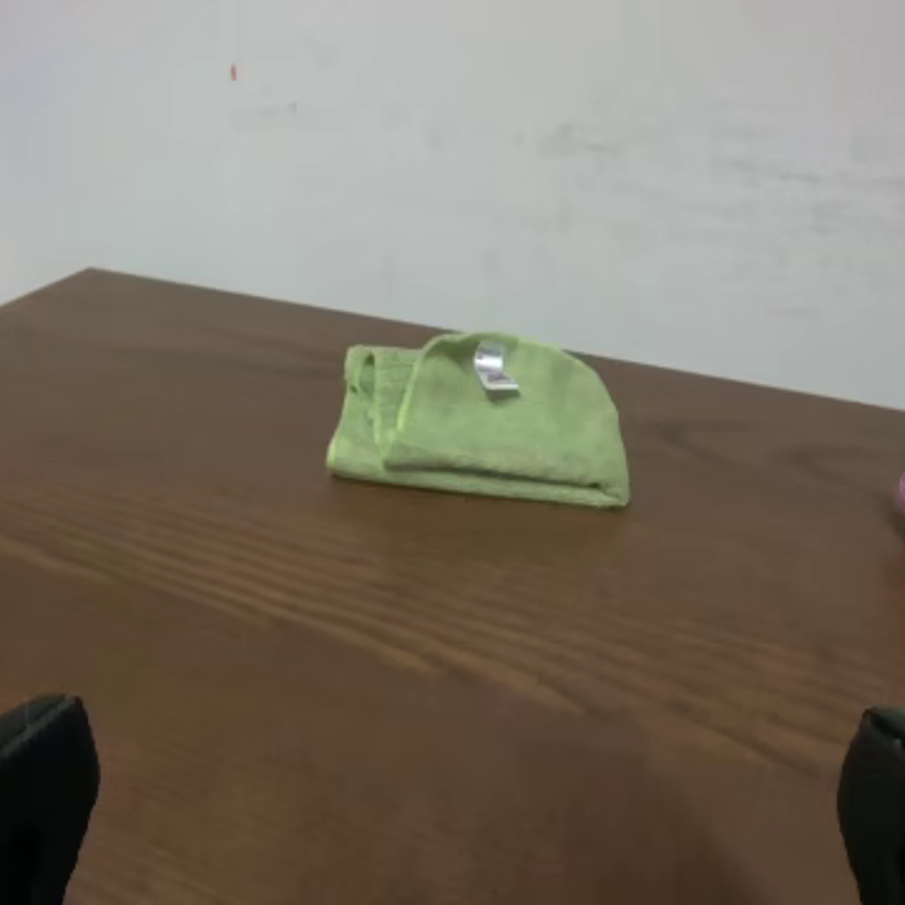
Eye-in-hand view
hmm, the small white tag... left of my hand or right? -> right
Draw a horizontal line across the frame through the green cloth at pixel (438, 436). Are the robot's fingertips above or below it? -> below
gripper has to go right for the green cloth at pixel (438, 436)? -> no
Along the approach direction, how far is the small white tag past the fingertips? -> 40.5cm
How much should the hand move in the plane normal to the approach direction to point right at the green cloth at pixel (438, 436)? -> left 1.5cm; down 12.0cm
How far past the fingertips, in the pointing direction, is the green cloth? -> 34.2cm
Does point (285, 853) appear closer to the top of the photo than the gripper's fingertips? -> no
